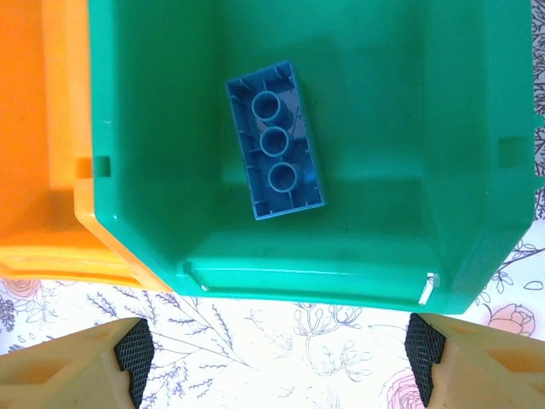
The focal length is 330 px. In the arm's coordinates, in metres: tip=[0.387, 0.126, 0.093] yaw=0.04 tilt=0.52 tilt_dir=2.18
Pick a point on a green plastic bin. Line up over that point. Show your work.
Green plastic bin: pixel (417, 85)
Going straight down, the gripper lands at: (307, 294)
Error right in the image ≈ 0.046 m
Error up in the image ≈ 0.087 m
Image right, in the arm's axes = (cos(yaw), sin(yaw)) = (cos(0.04), sin(0.04)) = (0.999, 0.040)
Image up, in the arm's axes = (-sin(yaw), cos(yaw)) = (-0.040, 0.999)
Move = error right × image right + error up × image up = 0.046 × (0.999, 0.040) + 0.087 × (-0.040, 0.999) = (0.042, 0.089) m
Target = tip + move = (0.387, 0.126) + (0.042, 0.089) = (0.429, 0.215) m
Length of the move = √(0.042² + 0.089²) = 0.098 m
Lined up before moving (within 0.02 m)? 0.098 ≥ 0.02, so no
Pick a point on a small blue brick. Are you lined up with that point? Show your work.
Small blue brick: pixel (284, 185)
Going straight down, the gripper lands at: (307, 294)
Error right in the image ≈ -0.012 m
Error up in the image ≈ 0.044 m
Image right, in the arm's axes = (cos(yaw), sin(yaw)) = (cos(0.04), sin(0.04)) = (0.999, 0.040)
Image up, in the arm's axes = (-sin(yaw), cos(yaw)) = (-0.040, 0.999)
Move = error right × image right + error up × image up = -0.012 × (0.999, 0.040) + 0.044 × (-0.040, 0.999) = (-0.014, 0.043) m
Target = tip + move = (0.387, 0.126) + (-0.014, 0.043) = (0.373, 0.169) m
Length of the move = √((-0.014)² + 0.043²) = 0.045 m
Lined up (within 0.02 m)? 0.045 ≥ 0.02, so no
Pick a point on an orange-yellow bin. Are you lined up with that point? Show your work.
Orange-yellow bin: pixel (49, 240)
Going straight down, the gripper lands at: (307, 294)
Error right in the image ≈ -0.135 m
Error up in the image ≈ 0.019 m
Image right, in the arm's axes = (cos(yaw), sin(yaw)) = (cos(0.04), sin(0.04)) = (0.999, 0.040)
Image up, in the arm's axes = (-sin(yaw), cos(yaw)) = (-0.040, 0.999)
Move = error right × image right + error up × image up = -0.135 × (0.999, 0.040) + 0.019 × (-0.040, 0.999) = (-0.136, 0.014) m
Target = tip + move = (0.387, 0.126) + (-0.136, 0.014) = (0.251, 0.140) m
Length of the move = √((-0.136)² + 0.014²) = 0.137 m
Lined up (within 0.02 m)? 0.137 ≥ 0.02, so no
